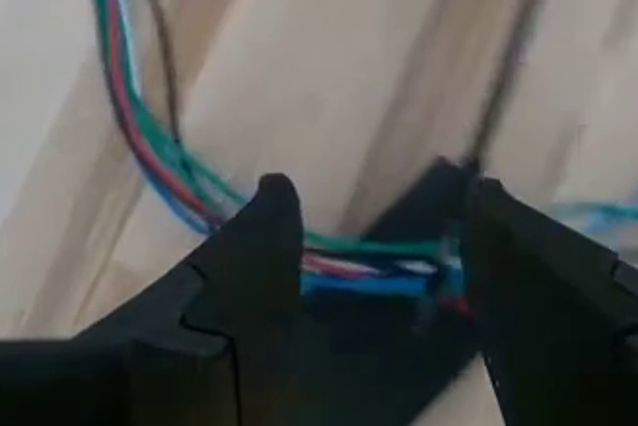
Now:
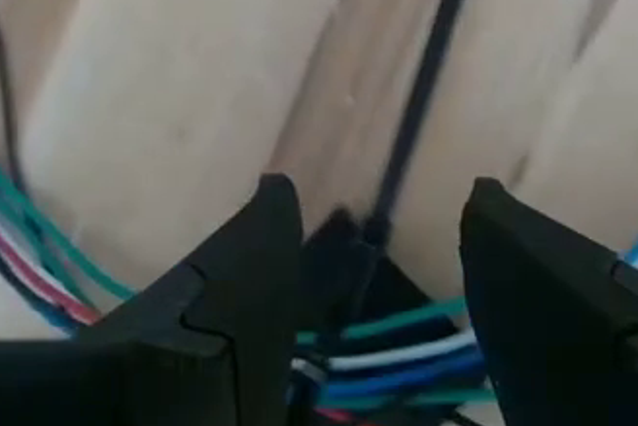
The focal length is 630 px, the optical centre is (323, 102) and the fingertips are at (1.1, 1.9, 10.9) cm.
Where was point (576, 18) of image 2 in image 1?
[609, 24]
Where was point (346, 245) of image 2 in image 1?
[446, 180]
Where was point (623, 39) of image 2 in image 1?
out of view
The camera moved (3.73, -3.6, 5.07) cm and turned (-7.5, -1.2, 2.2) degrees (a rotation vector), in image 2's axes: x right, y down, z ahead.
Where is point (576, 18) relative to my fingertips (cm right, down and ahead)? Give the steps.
Same point in image 1: (609, 24)
Lens distortion: small
Without the rotation = (609, 24) rotated by (7.5, 1.2, -2.2) degrees = (628, -75)
Parallax in y = -75 − 18 = -93 px
Pixels from centre = -75 − 102 = -177 px
Depth = (focal length × move down − pixels from centre × move ahead) ÷ parallax = (630 × (-3.6) − (-177) × 5.07) ÷ (-93) = (-2268 − (-897.39)) ÷ (-93) = -1370.61 ÷ (-93) = 14.7 cm
Right of the camera = (x − centre x) × depth ÷ focal length = (576 − 323) × 14.7 ÷ 630 = 5.9 cm
Down from the camera = (y − centre y) × depth ÷ focal length = (18 − 102) × 14.7 ÷ 630 = -2.0 cm
Offset = (right, down, depth) − fingertips = (5.9, -2.0, 14.7) − (1.1, 1.9, 10.9) = (4.8, -3.9, 3.8) cm
Between the fingers? no
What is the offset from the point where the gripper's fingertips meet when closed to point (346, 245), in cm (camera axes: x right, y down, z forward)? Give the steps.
Same point in image 1: (446, 180)
Lens distortion: small
Without the rotation = (446, 180) rotated by (7.5, 1.2, -2.2) degrees = (460, 92)
Parallax in y = 92 − 245 = -153 px
Pixels from centre = 92 − 102 = -10 px
Depth = (focal length × move down − pixels from centre × move ahead) ÷ parallax = (630 × (-3.6) − (-10) × 5.07) ÷ (-153) = (-2268 − (-50.7)) ÷ (-153) = -2217.3 ÷ (-153) = 14.5 cm
Right of the camera = (x − centre x) × depth ÷ focal length = (346 − 323) × 14.5 ÷ 630 = 0.5 cm
Down from the camera = (y − centre y) × depth ÷ focal length = (245 − 102) × 14.5 ÷ 630 = 3.3 cm
Offset = (right, down, depth) − fingertips = (0.5, 3.3, 14.5) − (1.1, 1.9, 10.9) = (-0.6, 1.4, 3.6) cm
Between the fingers? no
